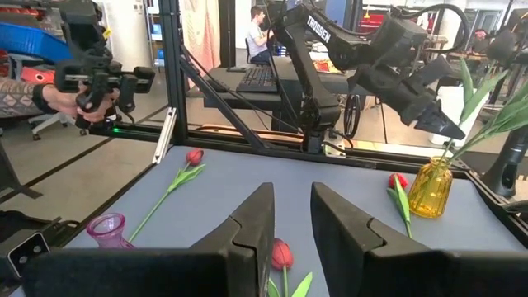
Actual length of the yellow vase located at <427, 196>, please. Roughly is fine.
Roughly 5 in.

depth from camera for the yellow vase located at <427, 196>
Roughly is fine.
Roughly 20 in.

How far off is the thin green tulip stem located at <285, 269> from whoever took this picture? Roughly is fine.
That's 15 in.

